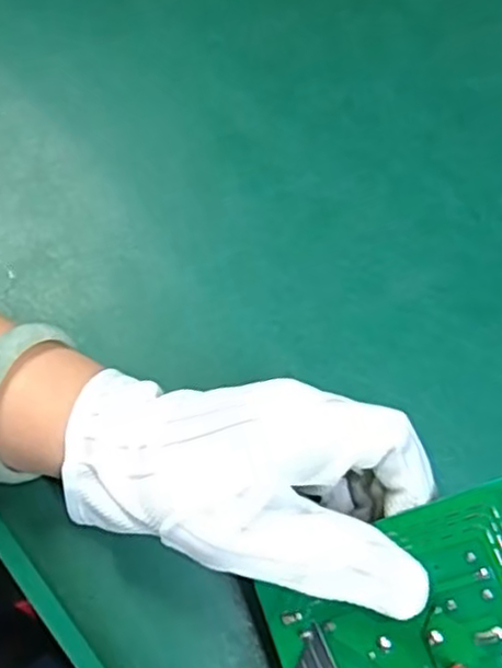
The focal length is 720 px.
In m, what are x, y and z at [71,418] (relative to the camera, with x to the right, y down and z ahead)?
(-0.071, 0.033, 0.286)

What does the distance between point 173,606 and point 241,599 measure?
3.0 cm

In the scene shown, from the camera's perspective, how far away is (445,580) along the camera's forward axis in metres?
0.258

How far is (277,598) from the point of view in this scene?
0.282 metres

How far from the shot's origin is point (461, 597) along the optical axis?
0.256 metres

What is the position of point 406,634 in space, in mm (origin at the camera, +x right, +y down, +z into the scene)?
(53, 104, 263)

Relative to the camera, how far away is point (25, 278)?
1.240 ft

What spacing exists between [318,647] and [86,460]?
0.361 feet

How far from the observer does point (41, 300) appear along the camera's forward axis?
0.374 metres

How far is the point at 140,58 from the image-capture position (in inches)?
16.71

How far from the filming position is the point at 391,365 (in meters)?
0.364

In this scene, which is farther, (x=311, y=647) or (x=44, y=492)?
(x=44, y=492)

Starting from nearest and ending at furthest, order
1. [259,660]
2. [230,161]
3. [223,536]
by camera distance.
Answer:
[223,536]
[259,660]
[230,161]

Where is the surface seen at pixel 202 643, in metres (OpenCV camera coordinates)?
(-0.022, 0.133, 0.322)

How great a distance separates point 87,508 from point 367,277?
18.3cm

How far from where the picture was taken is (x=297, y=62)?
0.427 meters

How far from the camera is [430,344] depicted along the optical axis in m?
0.369

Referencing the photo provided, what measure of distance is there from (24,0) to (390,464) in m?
0.359

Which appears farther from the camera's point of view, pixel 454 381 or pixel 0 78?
pixel 0 78

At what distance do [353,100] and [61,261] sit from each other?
0.192 meters

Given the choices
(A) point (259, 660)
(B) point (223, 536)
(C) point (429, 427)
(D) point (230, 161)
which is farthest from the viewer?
(D) point (230, 161)

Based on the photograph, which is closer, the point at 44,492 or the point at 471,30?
the point at 44,492

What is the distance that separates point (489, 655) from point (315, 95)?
301 mm
